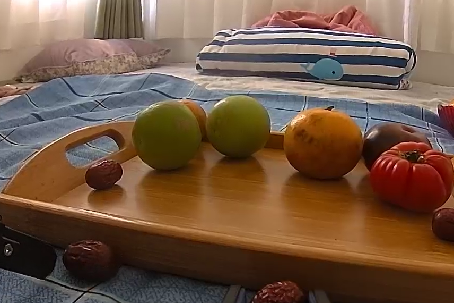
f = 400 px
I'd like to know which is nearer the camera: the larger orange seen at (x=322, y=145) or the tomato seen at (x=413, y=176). the tomato
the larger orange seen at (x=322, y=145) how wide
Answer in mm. 63 millimetres
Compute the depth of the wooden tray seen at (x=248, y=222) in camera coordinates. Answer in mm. 246 millimetres
